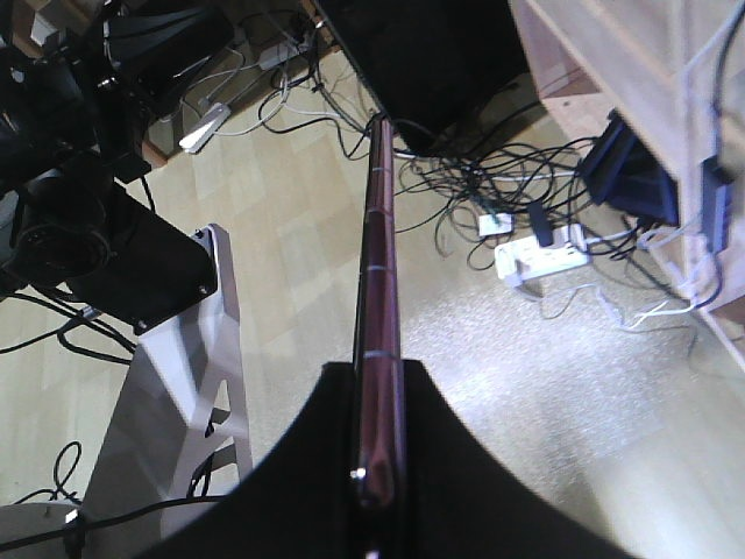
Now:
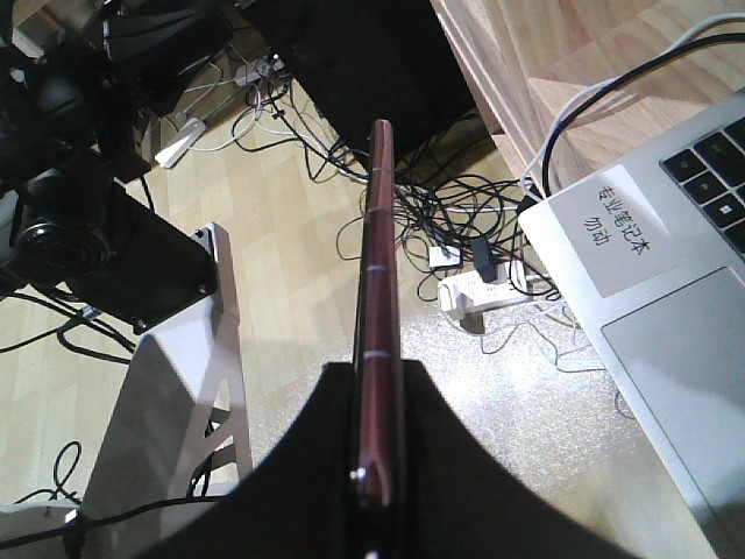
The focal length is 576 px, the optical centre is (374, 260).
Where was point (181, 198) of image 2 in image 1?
[208, 182]
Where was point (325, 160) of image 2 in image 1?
[361, 136]
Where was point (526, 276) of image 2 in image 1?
[586, 239]
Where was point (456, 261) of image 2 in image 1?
[508, 229]
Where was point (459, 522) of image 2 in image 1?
on the gripper
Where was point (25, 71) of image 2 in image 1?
moved
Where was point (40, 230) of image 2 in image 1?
moved
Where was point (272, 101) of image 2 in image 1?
[301, 82]
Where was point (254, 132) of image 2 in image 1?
[282, 113]
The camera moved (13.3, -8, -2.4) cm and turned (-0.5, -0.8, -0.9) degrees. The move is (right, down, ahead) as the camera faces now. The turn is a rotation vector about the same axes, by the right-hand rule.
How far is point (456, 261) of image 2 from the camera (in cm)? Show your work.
Match in image 1: (508, 229)
Lens distortion: small
With the camera's turn undone = (508, 229) rotated by (0.5, 0.8, 0.9) degrees = (517, 226)
Shift in x = 517 − 456 = 61 px
Pixels from centre = 517 − 374 = 143 px
Depth = (focal length × move right − pixels from centre × move ahead) / shift = (576 × 13.3 − 143 × (-2.4)) / 61 = (7660.8 − (-343.2)) / 61 = 8004 / 61 = 131.2 cm
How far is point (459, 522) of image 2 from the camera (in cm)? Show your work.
Match in image 1: it moves with the camera, so can't triangulate
Depth ≈ 6.5 cm
